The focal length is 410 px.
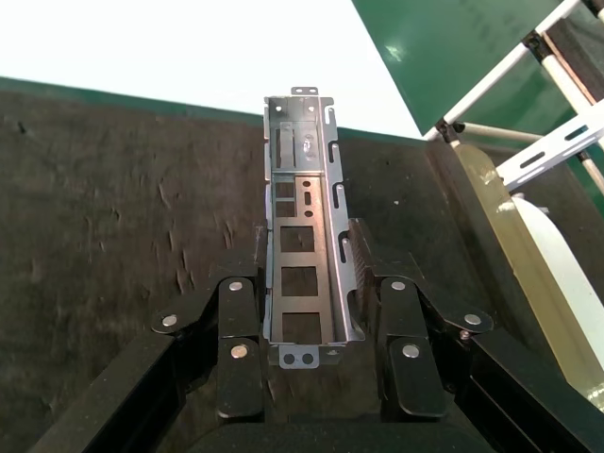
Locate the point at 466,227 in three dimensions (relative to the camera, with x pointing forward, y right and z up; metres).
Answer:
(0.280, 0.110, -0.001)

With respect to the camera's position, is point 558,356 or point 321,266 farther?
point 558,356

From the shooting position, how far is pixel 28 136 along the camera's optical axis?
6.75 inches

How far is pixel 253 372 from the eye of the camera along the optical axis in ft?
0.287

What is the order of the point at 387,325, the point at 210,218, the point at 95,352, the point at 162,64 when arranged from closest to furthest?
the point at 387,325 < the point at 95,352 < the point at 210,218 < the point at 162,64

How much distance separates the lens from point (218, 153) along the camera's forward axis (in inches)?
8.58

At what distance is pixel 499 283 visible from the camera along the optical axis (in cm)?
26.0

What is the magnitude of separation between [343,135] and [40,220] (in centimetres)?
18.4

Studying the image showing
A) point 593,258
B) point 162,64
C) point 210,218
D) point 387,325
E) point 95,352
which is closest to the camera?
point 387,325

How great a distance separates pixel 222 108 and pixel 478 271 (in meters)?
0.197

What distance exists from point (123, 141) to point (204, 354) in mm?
125

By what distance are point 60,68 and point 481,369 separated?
9.25 inches

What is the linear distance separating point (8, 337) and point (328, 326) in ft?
0.365

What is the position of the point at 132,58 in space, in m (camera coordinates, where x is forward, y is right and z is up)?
(0.241, -0.101, 0.100)

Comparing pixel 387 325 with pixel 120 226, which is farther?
pixel 120 226

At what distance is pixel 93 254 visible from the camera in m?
0.162

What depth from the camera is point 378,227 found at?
0.812ft

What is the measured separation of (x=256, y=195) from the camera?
217 millimetres

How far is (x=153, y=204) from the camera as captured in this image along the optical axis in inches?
7.28

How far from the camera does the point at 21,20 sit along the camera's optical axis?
0.212 metres

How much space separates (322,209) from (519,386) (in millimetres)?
107

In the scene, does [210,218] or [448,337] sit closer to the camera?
[448,337]

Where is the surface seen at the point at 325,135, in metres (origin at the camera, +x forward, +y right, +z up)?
(0.193, 0.011, 0.043)
